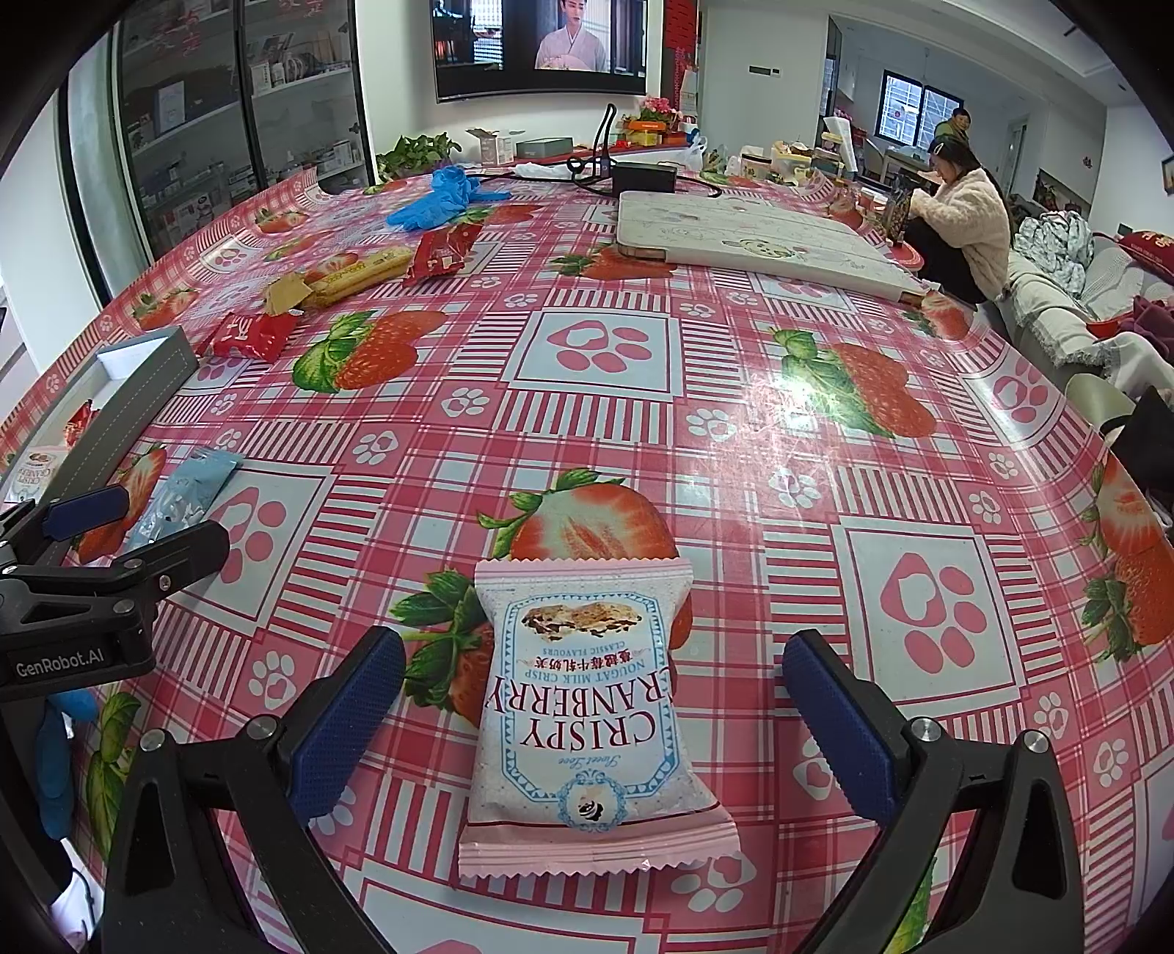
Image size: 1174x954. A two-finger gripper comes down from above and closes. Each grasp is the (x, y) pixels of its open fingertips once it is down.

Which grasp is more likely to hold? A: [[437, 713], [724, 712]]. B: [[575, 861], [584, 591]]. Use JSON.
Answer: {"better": "A", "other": "too_narrow"}

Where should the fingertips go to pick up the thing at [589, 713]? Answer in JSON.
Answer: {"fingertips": [[442, 708], [710, 699]]}

